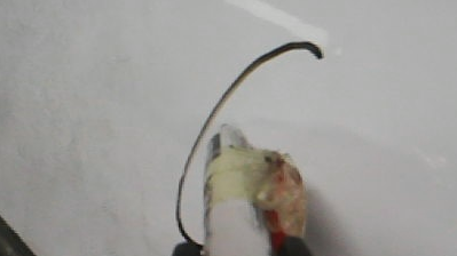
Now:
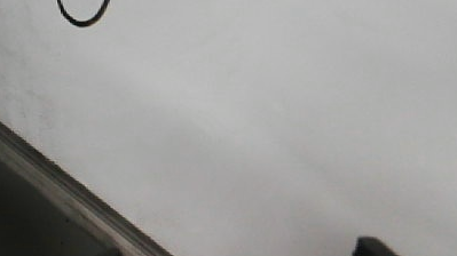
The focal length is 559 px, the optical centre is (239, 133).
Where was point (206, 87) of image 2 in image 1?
out of view
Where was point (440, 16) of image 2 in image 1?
out of view
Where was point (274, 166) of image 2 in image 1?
out of view
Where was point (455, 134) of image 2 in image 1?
out of view
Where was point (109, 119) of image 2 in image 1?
out of view
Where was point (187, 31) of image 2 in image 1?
out of view
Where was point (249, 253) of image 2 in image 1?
out of view
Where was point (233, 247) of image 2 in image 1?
out of view
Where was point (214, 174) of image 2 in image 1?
out of view
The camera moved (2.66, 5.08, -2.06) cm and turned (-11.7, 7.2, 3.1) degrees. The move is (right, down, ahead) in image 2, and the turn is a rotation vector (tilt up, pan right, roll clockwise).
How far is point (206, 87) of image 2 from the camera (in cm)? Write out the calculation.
Same point in image 1: out of view, so can't triangulate
Depth: about 22.7 cm
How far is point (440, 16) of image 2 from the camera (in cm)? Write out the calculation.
Same point in image 1: out of view, so can't triangulate
Depth: about 17.3 cm
